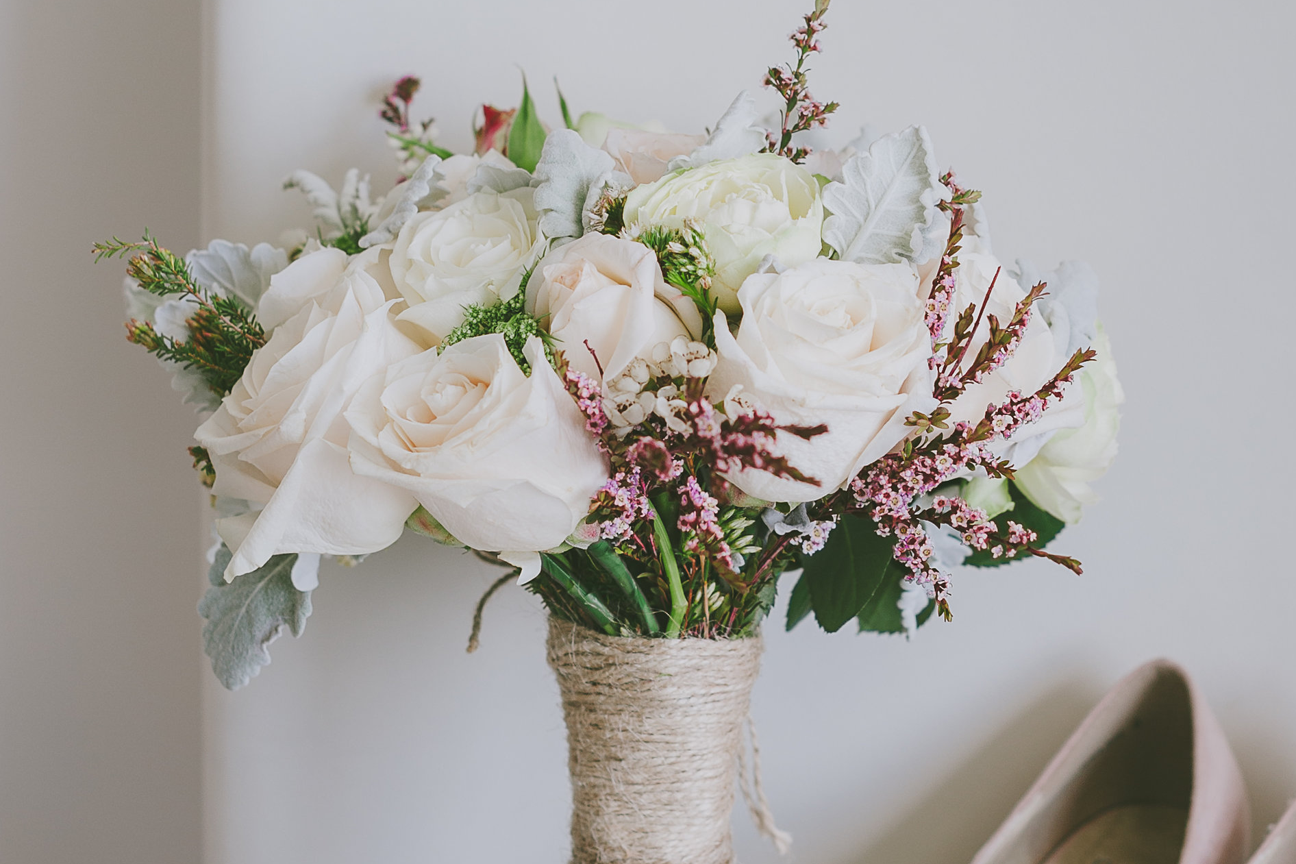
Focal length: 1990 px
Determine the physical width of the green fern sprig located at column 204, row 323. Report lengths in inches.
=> about 1.1in
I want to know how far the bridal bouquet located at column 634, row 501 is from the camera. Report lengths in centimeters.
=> about 50.0cm
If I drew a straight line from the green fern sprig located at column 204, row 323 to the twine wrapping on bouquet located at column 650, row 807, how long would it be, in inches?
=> about 7.2in
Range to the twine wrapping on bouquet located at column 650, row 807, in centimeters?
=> about 56.3cm
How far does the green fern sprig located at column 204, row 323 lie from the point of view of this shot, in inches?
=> about 21.2in
